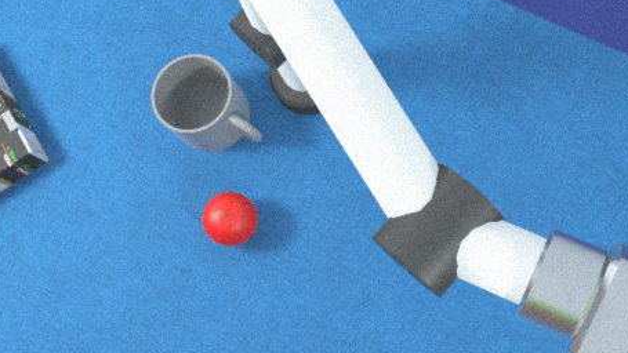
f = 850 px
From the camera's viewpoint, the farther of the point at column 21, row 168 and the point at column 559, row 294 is the point at column 21, row 168.
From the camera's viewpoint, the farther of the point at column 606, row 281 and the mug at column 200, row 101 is the mug at column 200, row 101.
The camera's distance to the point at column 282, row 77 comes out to 95.6 cm.
